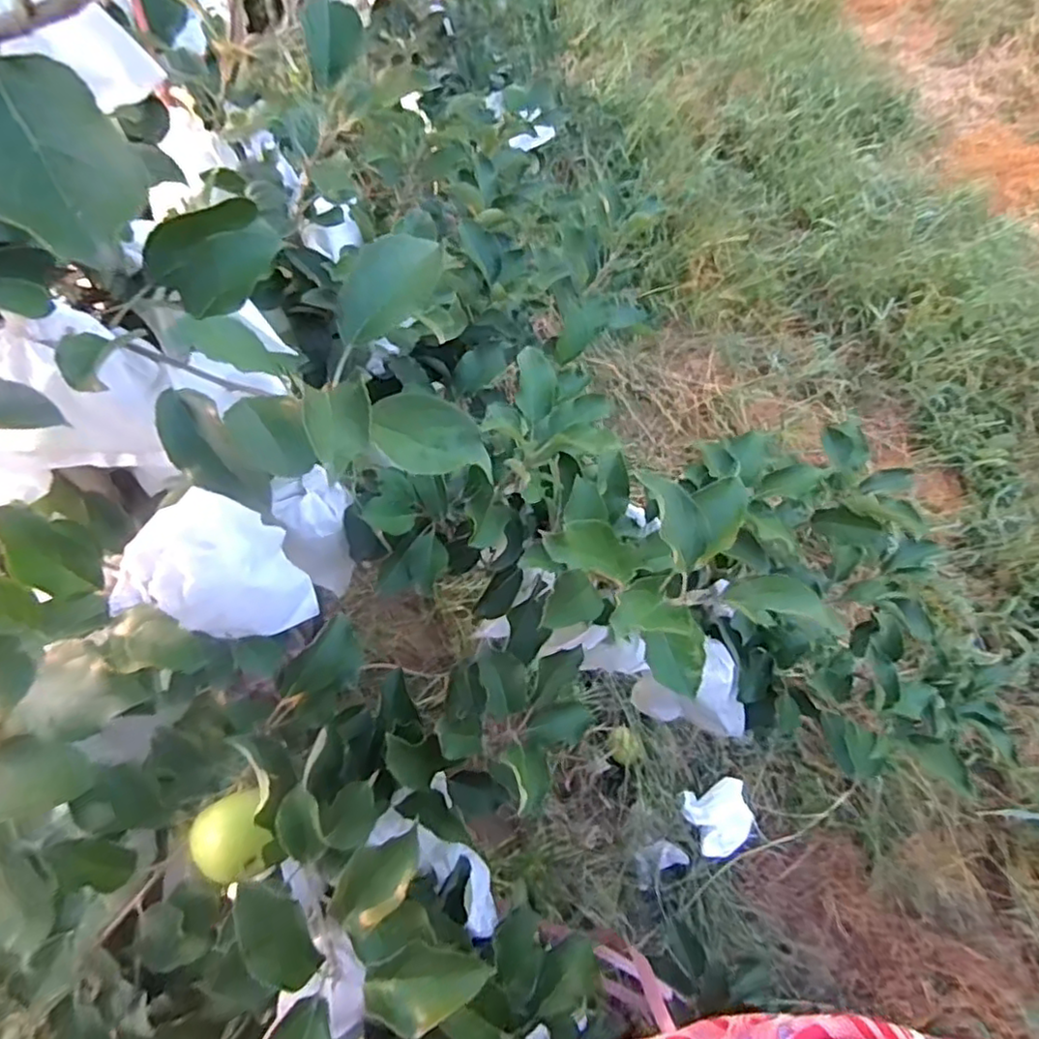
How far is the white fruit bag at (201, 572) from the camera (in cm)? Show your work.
Edge pixels: (108, 598), (318, 599)
Actual size ≈ 15.5 cm
Size in pixels = √((318 − 108)² + (599 − 598)²) = 210 px
Focal length ≈ 660 px
Depth = focal length × actual size / size in pixels = 660 × 15.5 / 210 = 48.7 cm
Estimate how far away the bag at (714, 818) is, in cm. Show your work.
Edge pixels: (710, 787), (734, 854)
Actual size ≈ 13.2 cm
Size in pixels = √((734 − 710)² + (854 − 787)²) = 71 px
Depth = focal length × actual size / size in pixels = 660 × 13.2 / 71 = 122.7 cm
